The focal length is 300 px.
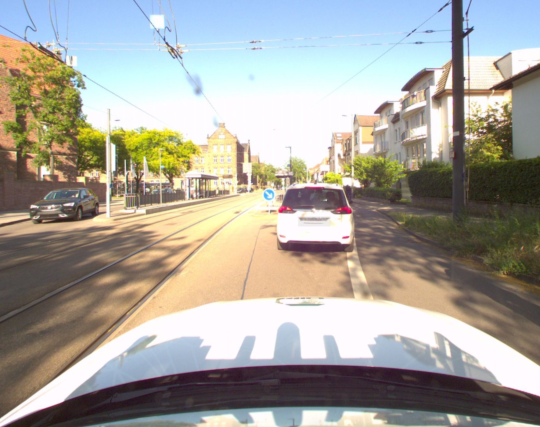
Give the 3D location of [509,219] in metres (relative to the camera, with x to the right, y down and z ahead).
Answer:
(4.62, 0.11, 5.33)

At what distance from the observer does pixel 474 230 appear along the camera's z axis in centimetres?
656

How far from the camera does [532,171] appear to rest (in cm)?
886

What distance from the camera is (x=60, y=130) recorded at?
106ft

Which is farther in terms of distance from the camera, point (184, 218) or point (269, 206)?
point (269, 206)

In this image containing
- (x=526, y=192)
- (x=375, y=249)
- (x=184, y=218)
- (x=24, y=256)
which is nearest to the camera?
(x=375, y=249)

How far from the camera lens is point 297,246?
671 cm

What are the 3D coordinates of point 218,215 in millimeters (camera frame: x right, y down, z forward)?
(-2716, 67, 16733)

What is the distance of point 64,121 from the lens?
39.1 meters

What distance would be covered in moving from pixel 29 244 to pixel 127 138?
5267 cm

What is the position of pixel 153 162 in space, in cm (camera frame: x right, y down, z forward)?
(-1951, -869, 5164)

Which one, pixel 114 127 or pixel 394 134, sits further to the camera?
pixel 114 127

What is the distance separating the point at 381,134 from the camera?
3603 cm

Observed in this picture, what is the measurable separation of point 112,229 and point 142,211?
20.8 feet

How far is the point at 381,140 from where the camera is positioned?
36.2 metres

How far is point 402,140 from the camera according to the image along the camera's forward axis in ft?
94.8

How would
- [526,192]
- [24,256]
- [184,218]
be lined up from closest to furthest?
[24,256] < [526,192] < [184,218]

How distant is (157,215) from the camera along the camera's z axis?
17704mm

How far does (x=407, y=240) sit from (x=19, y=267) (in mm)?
9274

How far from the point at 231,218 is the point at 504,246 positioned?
1142cm

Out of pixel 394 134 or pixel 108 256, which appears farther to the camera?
pixel 394 134

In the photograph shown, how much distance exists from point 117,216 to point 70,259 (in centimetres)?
954

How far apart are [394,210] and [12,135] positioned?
3653cm
